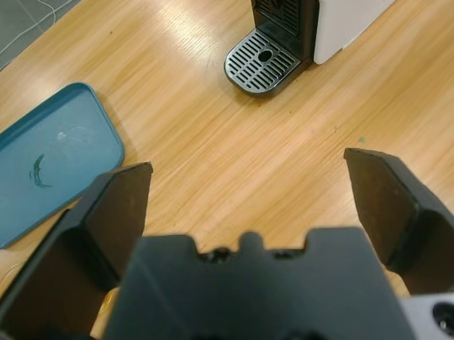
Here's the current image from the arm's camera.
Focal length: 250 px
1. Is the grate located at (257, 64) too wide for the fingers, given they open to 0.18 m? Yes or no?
no
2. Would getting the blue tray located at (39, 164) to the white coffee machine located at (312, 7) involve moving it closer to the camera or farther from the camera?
closer
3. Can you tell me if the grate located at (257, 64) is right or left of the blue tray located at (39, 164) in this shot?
right
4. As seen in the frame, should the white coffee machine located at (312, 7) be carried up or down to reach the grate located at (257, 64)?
down
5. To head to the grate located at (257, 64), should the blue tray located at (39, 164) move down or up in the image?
up
